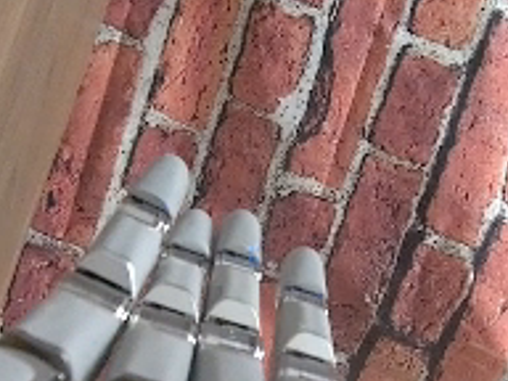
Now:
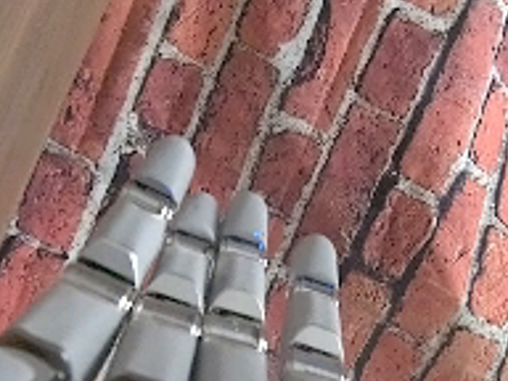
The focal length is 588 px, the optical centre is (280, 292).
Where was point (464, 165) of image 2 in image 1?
[498, 209]
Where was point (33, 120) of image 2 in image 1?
[10, 212]
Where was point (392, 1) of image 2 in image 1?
[401, 37]
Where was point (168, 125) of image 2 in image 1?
hidden
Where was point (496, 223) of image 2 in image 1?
out of view
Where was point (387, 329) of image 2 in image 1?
out of view
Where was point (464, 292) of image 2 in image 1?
out of view
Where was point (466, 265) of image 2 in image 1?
out of view
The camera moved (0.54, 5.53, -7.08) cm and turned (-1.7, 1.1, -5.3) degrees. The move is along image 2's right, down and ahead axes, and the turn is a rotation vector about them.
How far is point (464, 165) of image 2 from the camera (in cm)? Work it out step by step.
In image 1: (498, 209)
Lens distortion: small, but non-square pixels can throw off triangulation
Estimated depth ≈ 61.7 cm
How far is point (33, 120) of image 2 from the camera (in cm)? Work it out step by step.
In image 1: (10, 212)
Lens distortion: small, but non-square pixels can throw off triangulation
Estimated depth ≈ 50.7 cm
